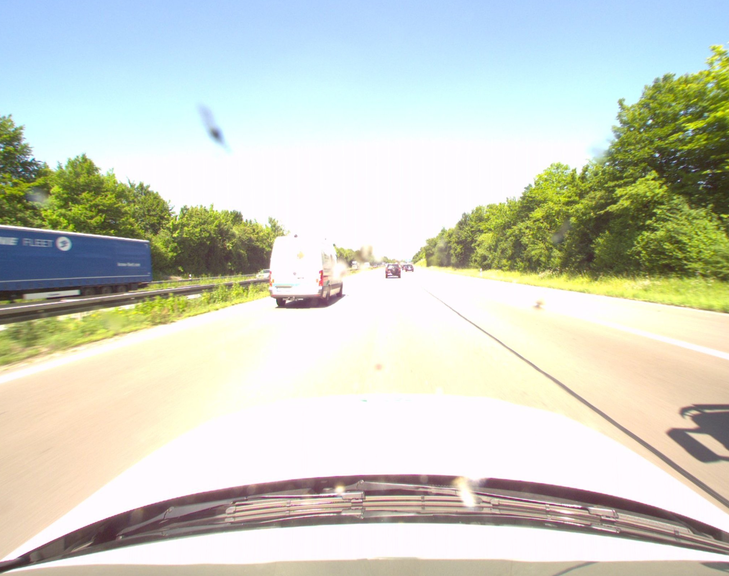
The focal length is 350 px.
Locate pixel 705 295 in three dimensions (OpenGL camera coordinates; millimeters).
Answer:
(12343, -279, -12046)

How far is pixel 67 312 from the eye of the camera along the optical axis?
8413 mm

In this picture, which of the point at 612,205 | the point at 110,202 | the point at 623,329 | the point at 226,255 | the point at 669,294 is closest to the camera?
the point at 623,329

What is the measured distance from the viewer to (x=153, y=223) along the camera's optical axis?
51.1 metres

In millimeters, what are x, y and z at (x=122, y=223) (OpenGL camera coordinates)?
(-25940, 6878, -38509)

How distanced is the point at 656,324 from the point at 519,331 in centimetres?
364

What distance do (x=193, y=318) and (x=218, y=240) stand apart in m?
54.4

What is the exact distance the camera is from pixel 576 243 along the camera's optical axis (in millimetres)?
24193

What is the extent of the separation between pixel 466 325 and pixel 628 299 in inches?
391

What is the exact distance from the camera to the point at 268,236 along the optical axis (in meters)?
79.8

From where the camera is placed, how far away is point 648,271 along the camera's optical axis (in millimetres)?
17704

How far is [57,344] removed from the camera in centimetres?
702

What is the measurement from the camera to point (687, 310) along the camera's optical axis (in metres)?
10.5

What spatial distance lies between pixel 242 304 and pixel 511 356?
11.4 meters

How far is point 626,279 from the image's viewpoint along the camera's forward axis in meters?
18.7

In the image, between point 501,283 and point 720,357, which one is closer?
point 720,357

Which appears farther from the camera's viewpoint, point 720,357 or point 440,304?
point 440,304

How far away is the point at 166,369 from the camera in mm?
5461

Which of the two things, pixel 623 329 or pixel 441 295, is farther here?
pixel 441 295

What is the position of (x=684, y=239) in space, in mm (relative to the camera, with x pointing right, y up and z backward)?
(14684, 2187, -15099)

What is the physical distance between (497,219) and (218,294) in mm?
38184

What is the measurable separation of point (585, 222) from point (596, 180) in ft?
12.2

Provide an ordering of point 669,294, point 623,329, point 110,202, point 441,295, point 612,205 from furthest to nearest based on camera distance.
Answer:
point 110,202
point 612,205
point 441,295
point 669,294
point 623,329
